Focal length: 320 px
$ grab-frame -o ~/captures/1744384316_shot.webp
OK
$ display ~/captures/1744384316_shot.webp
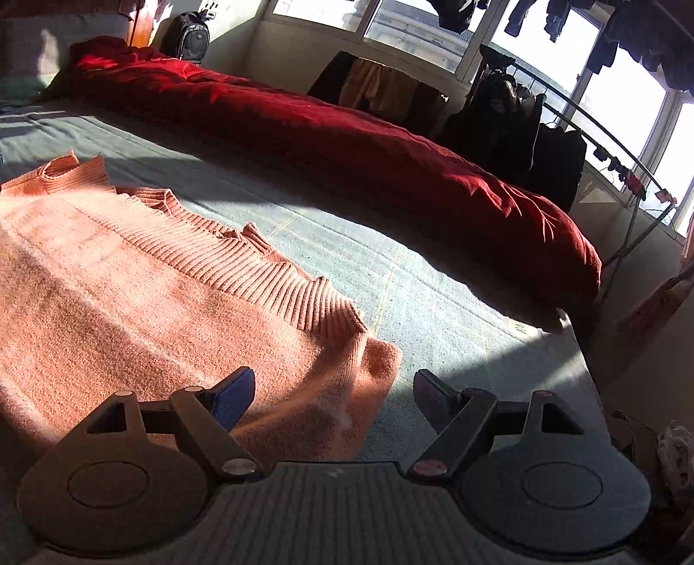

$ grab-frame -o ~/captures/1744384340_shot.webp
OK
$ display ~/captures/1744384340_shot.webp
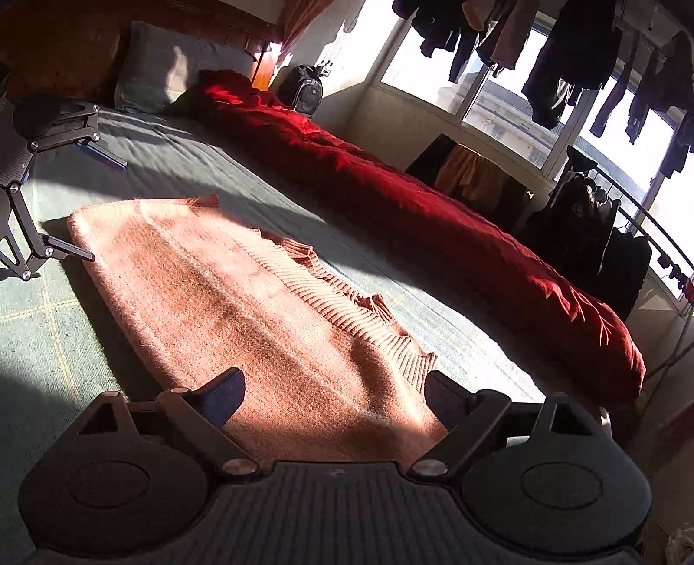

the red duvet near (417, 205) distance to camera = 74 cm
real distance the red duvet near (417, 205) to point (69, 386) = 74 cm
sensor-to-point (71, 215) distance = 28 cm
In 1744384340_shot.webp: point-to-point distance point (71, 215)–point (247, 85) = 117 cm
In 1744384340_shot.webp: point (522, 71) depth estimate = 157 cm
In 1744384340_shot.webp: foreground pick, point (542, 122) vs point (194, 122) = Point (194, 122)
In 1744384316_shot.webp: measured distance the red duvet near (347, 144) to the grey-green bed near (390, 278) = 32 cm
